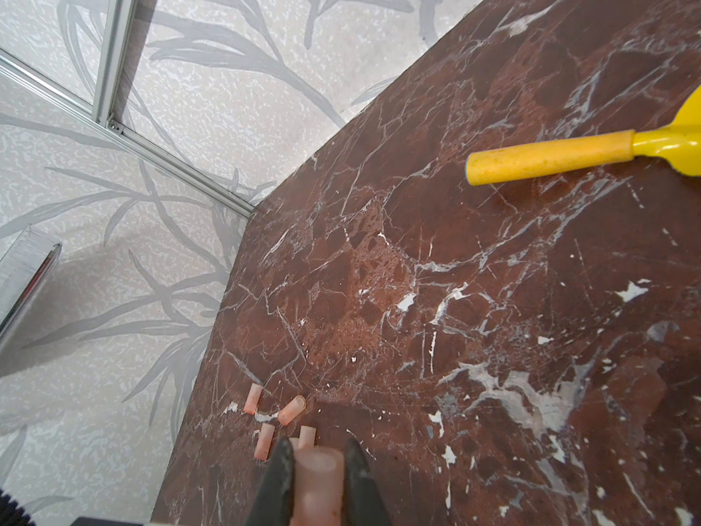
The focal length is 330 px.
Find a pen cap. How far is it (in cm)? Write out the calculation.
Location: (316, 481)
Edges: (294, 500), (341, 502)
Size in the image = sqrt((341 - 294)^2 + (502 - 500)^2) = 47 px
Actual size: about 1.0 cm
Distance from the camera = focal length * actual size / size in the image = 330 * 1.0 / 47 = 7.0 cm
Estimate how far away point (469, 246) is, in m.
0.28
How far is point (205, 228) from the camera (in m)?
0.86
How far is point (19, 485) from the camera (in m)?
0.55
